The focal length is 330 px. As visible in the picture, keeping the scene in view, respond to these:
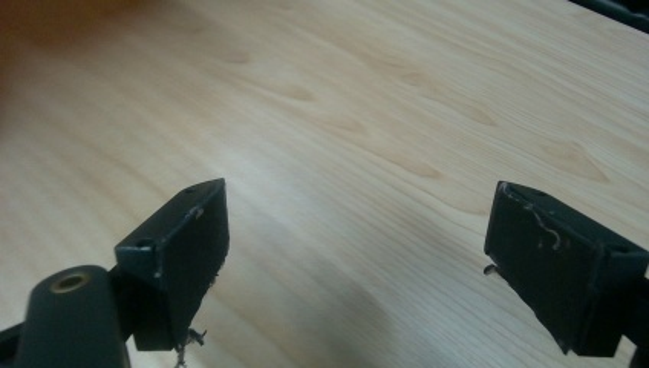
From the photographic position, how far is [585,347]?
0.222 feet

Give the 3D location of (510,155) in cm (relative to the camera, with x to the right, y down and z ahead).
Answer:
(10.8, -1.6, 19.2)

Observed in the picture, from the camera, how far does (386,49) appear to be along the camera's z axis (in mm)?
233

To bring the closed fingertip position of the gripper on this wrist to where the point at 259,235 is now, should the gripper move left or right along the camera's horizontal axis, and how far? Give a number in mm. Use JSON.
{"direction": "left", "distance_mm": 38}

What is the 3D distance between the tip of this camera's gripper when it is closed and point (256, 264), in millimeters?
56

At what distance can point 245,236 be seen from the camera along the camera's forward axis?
0.149m

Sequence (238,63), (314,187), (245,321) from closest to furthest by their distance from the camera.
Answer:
1. (245,321)
2. (314,187)
3. (238,63)

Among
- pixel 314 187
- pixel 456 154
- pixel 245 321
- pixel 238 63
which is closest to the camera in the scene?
pixel 245 321

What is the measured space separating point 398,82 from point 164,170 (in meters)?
0.150

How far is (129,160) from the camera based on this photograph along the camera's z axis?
0.164m

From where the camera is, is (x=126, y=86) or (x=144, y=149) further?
(x=126, y=86)

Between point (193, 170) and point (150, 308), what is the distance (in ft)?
0.353

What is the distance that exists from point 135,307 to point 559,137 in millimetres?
236

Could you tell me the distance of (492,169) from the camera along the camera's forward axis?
0.185 metres

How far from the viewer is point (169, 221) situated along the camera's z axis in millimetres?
71

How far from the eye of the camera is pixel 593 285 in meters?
0.064

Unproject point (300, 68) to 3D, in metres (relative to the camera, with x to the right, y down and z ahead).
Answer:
(-0.015, -0.074, 0.213)

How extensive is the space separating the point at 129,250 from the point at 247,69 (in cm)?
16.7

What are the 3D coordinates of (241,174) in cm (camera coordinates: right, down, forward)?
(-4.1, -0.5, 16.6)

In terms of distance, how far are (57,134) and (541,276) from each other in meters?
0.211

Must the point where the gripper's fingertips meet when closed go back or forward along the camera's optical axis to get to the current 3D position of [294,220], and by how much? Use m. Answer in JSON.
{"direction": "forward", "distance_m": 0.043}

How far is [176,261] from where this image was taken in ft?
0.224

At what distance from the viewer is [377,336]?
0.435 feet

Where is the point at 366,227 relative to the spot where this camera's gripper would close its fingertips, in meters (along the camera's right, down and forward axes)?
(0.011, 0.014, 0.046)

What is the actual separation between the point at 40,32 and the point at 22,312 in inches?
7.12

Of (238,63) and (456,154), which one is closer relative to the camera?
(456,154)
